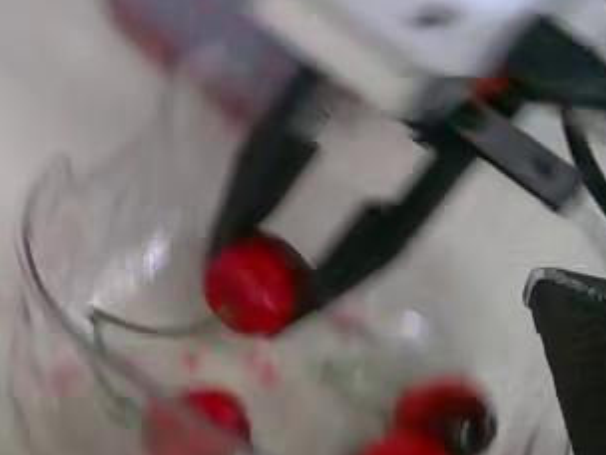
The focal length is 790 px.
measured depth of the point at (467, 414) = 0.25m
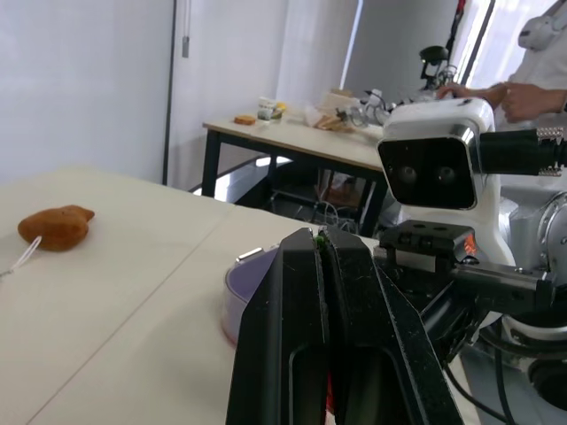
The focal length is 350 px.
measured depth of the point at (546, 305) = 0.13m
